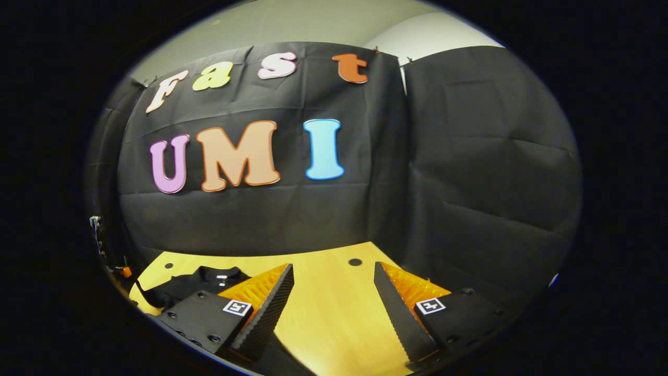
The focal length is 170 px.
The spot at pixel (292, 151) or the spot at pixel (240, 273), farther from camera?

the spot at pixel (292, 151)

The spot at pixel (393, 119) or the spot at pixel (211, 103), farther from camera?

the spot at pixel (393, 119)

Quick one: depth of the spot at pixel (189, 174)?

56.8 centimeters

